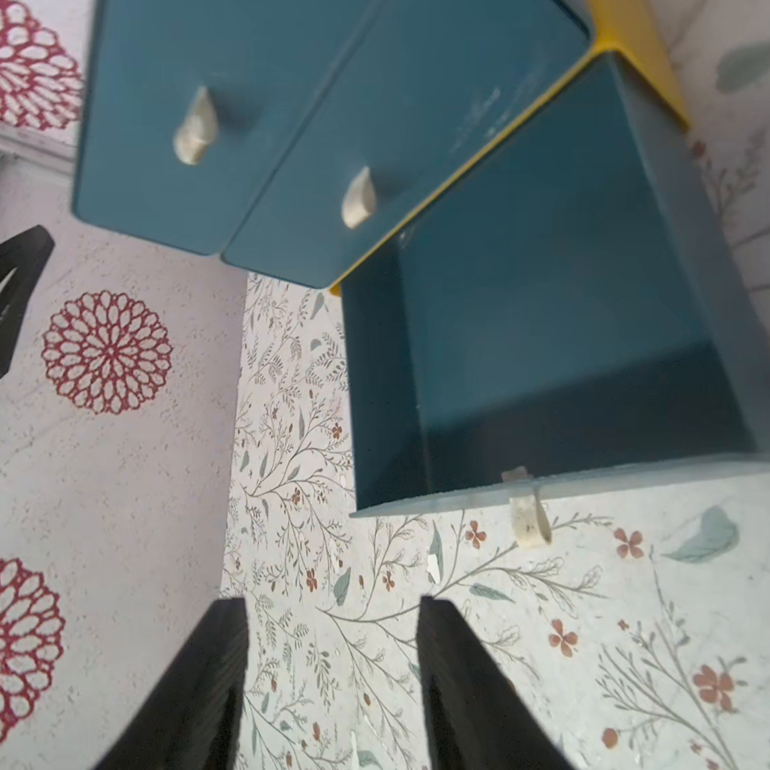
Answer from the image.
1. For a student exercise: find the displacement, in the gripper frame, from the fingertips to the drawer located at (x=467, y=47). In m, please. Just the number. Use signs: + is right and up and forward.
(0.045, 0.111, 0.119)
